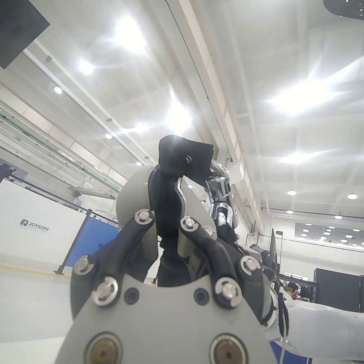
From the spot at (190, 16), how far is the spot at (326, 231)?
A. 13.59m
B. 31.44m
C. 8.94m
D. 20.67m
=> C.
What depth does the camera see the spot at (16, 191) at?
A. 2.09m
B. 4.44m
=> A.
Which one is closer up, the spot at (190, 16) or the spot at (271, 307)?
A. the spot at (271, 307)
B. the spot at (190, 16)
=> A.
Camera distance of the spot at (338, 126)?
A. 1.88m
B. 0.40m
C. 4.08m
D. 0.86m
=> C.
distance from the spot at (13, 58) to the spot at (16, 191)?
A. 1.83m
B. 3.13m
=> A.
does the spot at (91, 139) sit further than 10m away from the lens
A. Yes
B. No
=> B.
How far away from the viewer does the spot at (326, 231) sit?
A. 3.28m
B. 7.11m
=> B.
